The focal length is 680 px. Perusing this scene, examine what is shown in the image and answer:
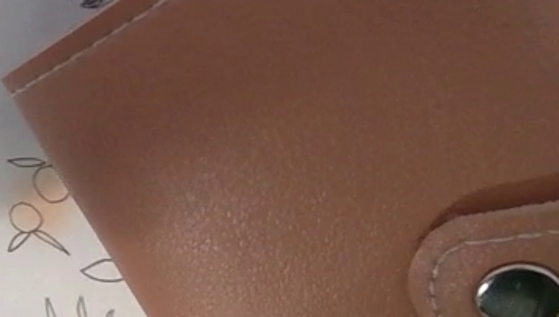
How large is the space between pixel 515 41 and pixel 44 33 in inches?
2.51

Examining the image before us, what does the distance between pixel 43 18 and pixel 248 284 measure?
4.9 centimetres

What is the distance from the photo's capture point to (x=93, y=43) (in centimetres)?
8.6

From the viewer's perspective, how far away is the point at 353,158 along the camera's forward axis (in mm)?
88

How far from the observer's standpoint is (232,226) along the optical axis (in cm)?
9.4

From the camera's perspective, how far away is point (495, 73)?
84 mm

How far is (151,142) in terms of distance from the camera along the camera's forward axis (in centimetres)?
9.1

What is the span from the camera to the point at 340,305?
94 mm

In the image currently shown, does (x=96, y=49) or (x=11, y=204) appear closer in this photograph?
(x=96, y=49)

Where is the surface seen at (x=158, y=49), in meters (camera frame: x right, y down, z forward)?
(-0.016, -0.014, 0.086)

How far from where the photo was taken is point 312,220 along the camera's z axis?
92 mm

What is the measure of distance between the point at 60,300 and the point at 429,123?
71mm

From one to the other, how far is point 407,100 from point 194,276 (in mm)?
38

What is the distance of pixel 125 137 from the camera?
90mm

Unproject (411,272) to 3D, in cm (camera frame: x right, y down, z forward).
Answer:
(1.6, 1.4, 8.8)

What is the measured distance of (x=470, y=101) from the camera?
0.085 meters

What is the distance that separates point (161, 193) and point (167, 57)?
0.019 meters

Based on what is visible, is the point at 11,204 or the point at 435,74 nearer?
the point at 435,74

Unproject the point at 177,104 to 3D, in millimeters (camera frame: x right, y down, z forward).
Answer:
(-14, -7, 89)

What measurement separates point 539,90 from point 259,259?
0.134 ft
